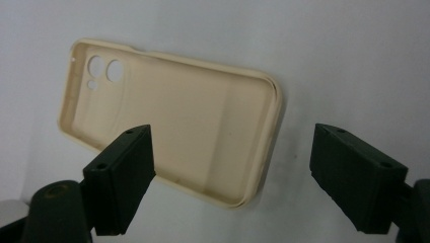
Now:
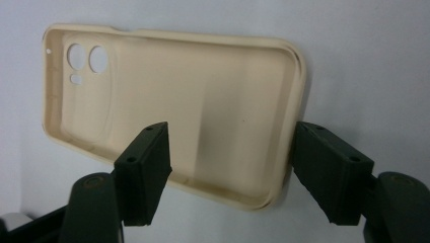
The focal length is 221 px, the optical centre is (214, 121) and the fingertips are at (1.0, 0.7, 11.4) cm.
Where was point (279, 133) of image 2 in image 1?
[257, 146]
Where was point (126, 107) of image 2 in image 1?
[133, 113]
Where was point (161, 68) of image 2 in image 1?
[167, 84]
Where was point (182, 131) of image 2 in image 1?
[177, 137]
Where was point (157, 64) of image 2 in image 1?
[164, 80]
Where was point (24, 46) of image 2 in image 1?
[52, 53]
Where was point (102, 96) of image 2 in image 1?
[114, 102]
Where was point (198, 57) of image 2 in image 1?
[197, 78]
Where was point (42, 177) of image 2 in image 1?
[46, 169]
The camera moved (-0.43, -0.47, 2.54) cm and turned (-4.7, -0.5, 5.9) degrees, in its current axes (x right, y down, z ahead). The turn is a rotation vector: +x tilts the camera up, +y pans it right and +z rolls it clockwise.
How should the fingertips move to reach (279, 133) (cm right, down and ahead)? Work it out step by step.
Same point in image 1: (257, 146)
Lens distortion: small
Without the rotation = (257, 146) rotated by (4.7, 0.5, -5.9) degrees = (260, 123)
Disparity in x = 260 − 279 = -19 px
Pixels from centre = 260 − 214 = 46 px
Depth = (focal length × move right − pixels from centre × move ahead) / disparity = (221 × (-0.43) − 46 × 2.54) / (-19) = (-95.03 − 116.84) / (-19) = -211.87 / (-19) = 11.2 cm
Right of the camera = (x − centre x) × depth / focal length = (279 − 214) × 11.2 / 221 = 3.3 cm
Down from the camera = (y − centre y) × depth / focal length = (133 − 121) × 11.2 / 221 = 0.6 cm
From the fingertips = (right, down, depth) − fingertips = (3.3, 0.6, 11.2) − (1.0, 0.7, 11.4) = (2.3, -0.1, -0.2) cm
Between the fingers? maybe
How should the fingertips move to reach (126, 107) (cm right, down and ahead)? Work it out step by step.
Same point in image 1: (133, 113)
Lens distortion: small
Without the rotation = (133, 113) rotated by (4.7, 0.5, -5.9) degrees = (133, 103)
Disparity in x = 133 − 126 = 7 px, too small to triangulate
Estimated depth ≈ 14.6 cm
Right of the camera = (x − centre x) × depth / focal length = (126 − 214) × 14.6 / 221 = -5.8 cm
Down from the camera = (y − centre y) × depth / focal length = (107 − 121) × 14.6 / 221 = -0.9 cm
From the fingertips = (right, down, depth) − fingertips = (-5.8, -0.9, 14.6) − (1.0, 0.7, 11.4) = (-6.8, -1.6, 3.2) cm
Between the fingers? no
